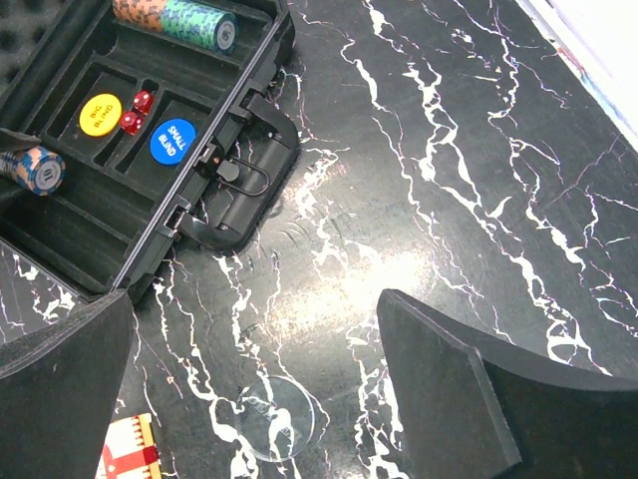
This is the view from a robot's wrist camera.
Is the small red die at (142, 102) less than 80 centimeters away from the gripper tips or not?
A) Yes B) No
A)
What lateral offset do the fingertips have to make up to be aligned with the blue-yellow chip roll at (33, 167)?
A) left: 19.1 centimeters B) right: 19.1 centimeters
A)
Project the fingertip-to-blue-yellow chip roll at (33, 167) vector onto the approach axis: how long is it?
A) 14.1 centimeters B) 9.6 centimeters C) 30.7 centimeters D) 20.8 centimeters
D)
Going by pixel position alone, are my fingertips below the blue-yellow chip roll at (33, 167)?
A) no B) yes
B)
